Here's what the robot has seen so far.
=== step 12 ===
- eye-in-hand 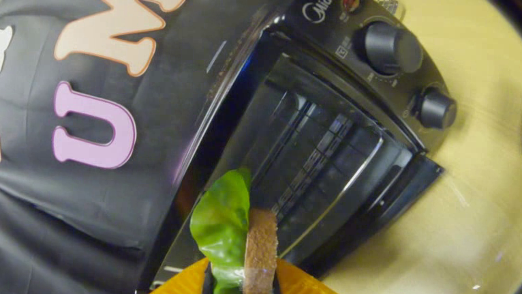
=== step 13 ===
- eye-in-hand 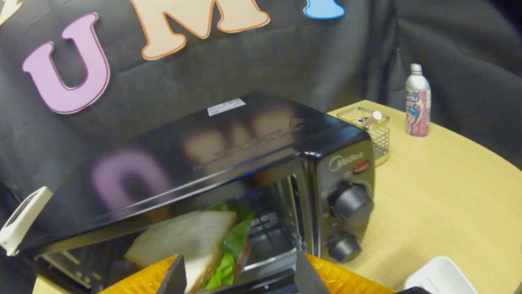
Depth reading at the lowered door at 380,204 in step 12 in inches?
7.2
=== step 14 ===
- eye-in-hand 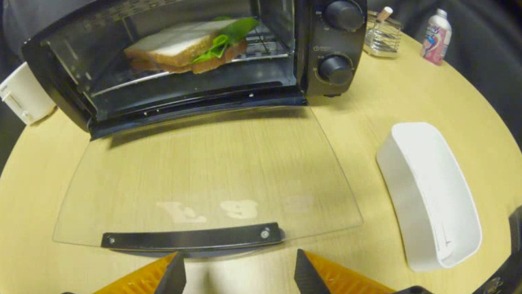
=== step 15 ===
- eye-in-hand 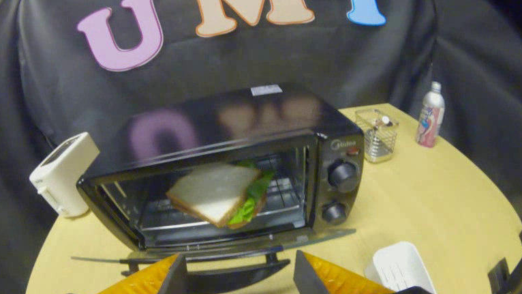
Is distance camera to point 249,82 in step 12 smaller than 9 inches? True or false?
True
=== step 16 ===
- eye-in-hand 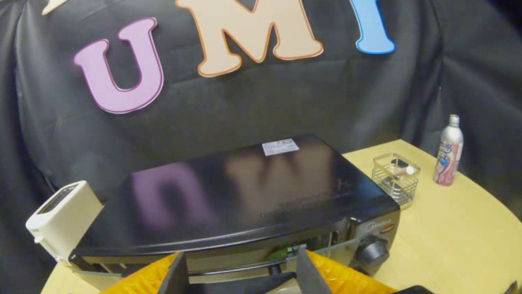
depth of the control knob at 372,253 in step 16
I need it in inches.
6.6
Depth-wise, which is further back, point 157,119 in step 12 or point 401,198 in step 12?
point 157,119 in step 12
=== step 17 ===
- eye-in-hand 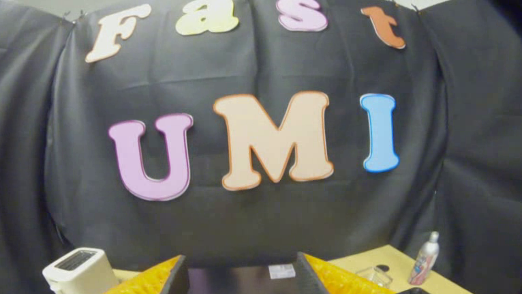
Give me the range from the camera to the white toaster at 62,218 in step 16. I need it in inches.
12.1
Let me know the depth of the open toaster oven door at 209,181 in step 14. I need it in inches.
8.2
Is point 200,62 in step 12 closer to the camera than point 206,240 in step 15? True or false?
False
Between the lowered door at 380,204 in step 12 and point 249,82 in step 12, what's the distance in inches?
6.8
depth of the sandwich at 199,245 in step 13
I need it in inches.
7.3
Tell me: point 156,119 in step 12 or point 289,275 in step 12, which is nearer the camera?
point 289,275 in step 12
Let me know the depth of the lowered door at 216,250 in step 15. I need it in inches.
11.4
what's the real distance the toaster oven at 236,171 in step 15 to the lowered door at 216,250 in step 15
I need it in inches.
5.5
